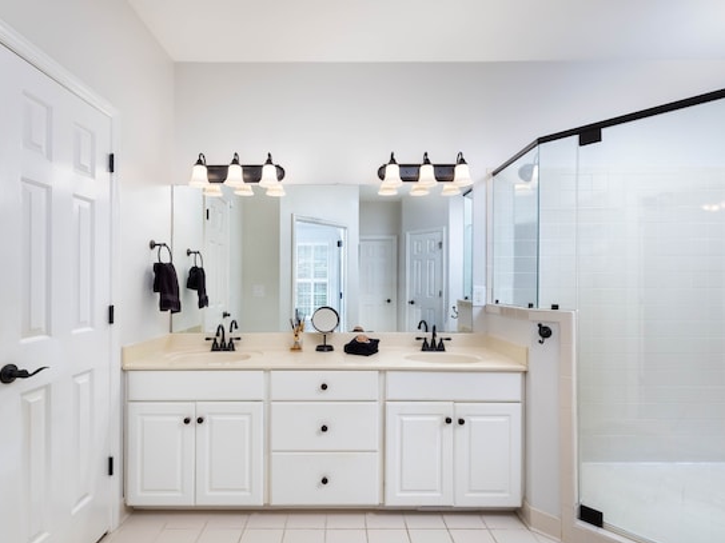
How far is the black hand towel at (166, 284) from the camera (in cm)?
220.3
